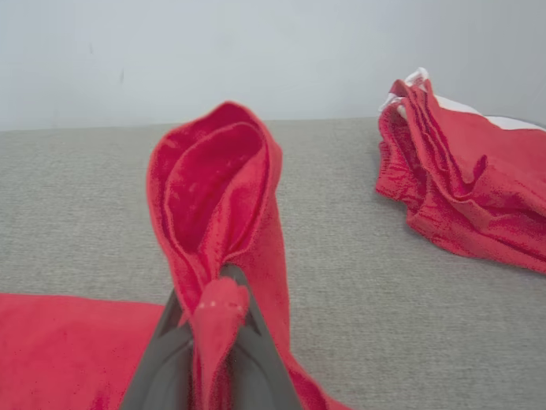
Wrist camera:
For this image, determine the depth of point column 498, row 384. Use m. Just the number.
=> 0.189
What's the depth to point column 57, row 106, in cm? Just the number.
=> 52.7
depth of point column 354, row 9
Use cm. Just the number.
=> 48.2
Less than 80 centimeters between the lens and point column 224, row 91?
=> Yep.
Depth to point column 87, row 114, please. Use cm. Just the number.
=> 53.7
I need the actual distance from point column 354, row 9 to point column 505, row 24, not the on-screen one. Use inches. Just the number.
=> 7.2
